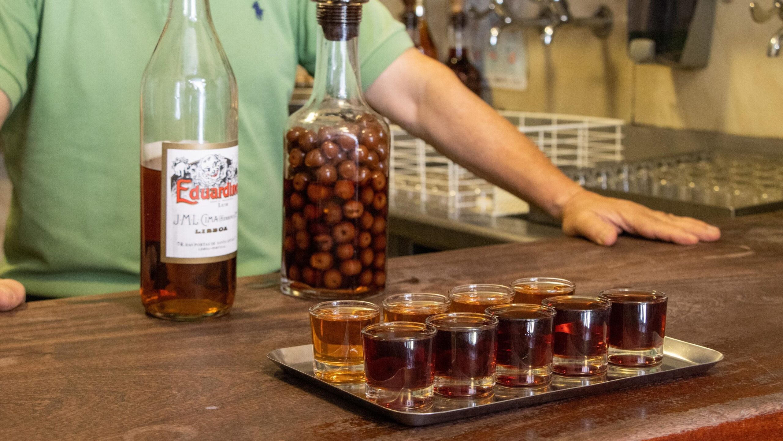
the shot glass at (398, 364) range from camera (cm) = 82.9
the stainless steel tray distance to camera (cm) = 84.4
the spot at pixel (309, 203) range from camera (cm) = 101.3
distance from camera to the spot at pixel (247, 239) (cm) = 121.7
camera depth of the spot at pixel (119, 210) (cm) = 117.6
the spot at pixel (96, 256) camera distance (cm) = 116.0
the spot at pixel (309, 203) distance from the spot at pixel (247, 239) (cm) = 21.8
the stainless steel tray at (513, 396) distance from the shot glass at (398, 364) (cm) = 7.9
